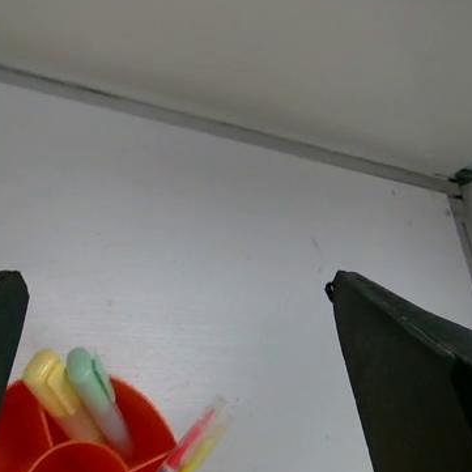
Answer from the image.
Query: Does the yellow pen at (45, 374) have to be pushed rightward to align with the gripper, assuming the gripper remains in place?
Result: yes
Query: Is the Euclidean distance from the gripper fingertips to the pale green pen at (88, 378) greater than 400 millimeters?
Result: no
